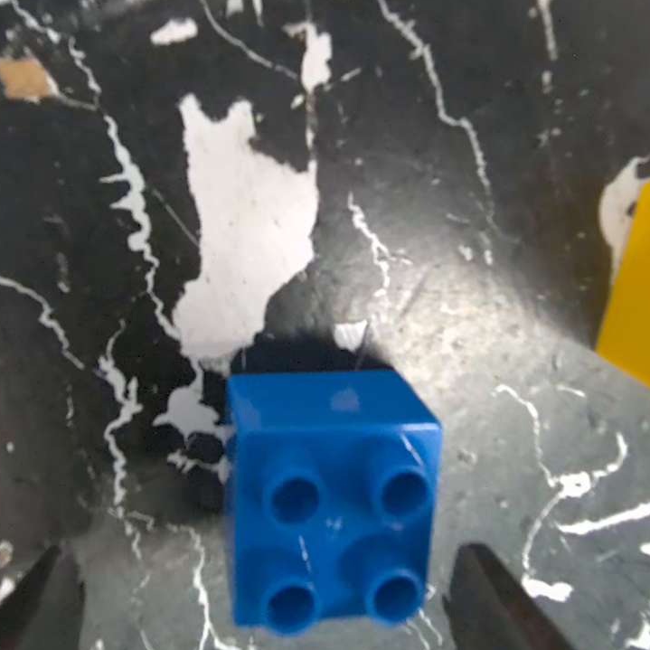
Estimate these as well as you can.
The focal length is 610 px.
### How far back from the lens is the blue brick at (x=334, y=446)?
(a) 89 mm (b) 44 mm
a

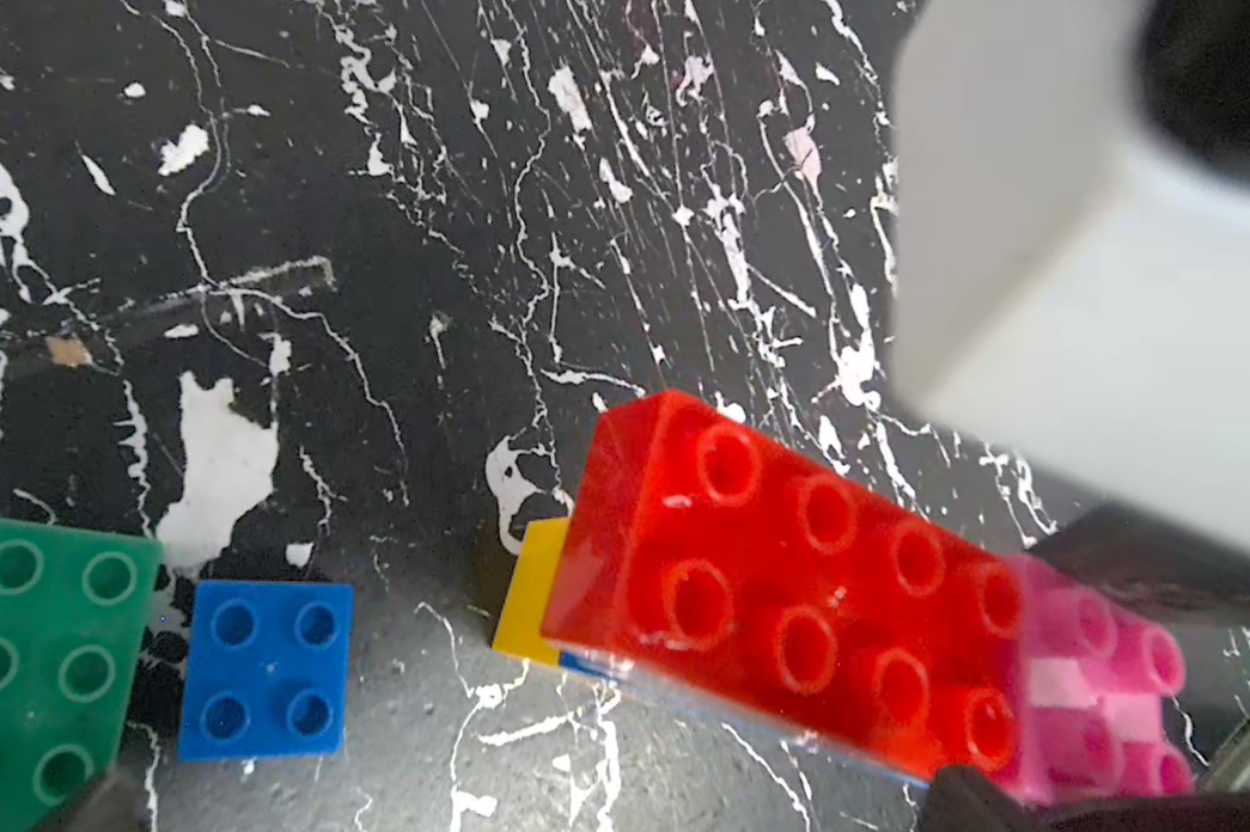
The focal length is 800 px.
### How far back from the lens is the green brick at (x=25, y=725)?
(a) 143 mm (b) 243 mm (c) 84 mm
a

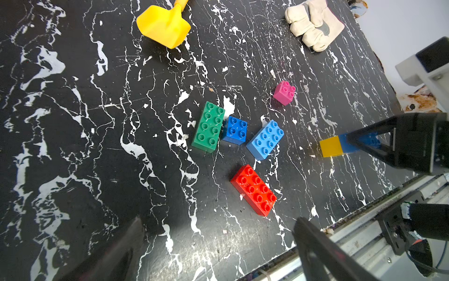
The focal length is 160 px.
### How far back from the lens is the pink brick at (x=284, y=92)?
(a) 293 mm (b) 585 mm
a

